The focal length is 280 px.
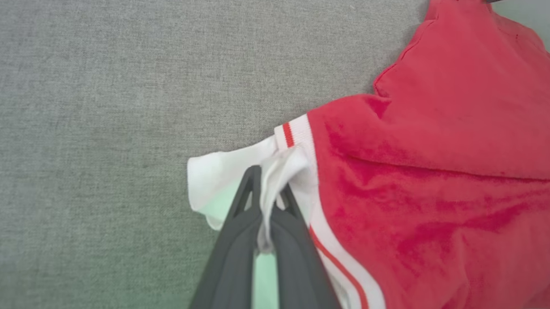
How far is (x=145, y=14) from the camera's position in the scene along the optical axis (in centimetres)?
15.9

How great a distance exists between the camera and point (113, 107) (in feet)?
0.457

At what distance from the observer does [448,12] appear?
0.684ft

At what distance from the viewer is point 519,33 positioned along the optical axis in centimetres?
23.1

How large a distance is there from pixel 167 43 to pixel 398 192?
0.157 meters

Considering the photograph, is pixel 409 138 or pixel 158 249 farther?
pixel 409 138

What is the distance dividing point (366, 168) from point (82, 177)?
0.143 m

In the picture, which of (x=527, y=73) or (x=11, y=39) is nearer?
(x=11, y=39)

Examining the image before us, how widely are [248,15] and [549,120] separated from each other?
23.1 cm

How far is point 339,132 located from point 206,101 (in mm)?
75

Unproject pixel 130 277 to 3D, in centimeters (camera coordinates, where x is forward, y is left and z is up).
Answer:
(12.4, 6.4, -5.4)

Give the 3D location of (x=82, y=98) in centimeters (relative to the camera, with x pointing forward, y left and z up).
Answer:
(13.7, 10.0, 2.9)

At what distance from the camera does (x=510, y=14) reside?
24.3cm

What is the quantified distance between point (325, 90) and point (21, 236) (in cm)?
16.9

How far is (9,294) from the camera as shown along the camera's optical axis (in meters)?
0.112

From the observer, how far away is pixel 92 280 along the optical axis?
0.394 feet

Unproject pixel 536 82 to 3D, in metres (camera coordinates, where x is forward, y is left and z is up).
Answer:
(0.211, -0.208, 0.056)

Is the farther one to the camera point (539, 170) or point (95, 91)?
point (539, 170)

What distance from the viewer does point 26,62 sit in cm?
13.5

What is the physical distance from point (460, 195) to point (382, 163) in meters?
0.053

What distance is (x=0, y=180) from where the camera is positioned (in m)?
0.119
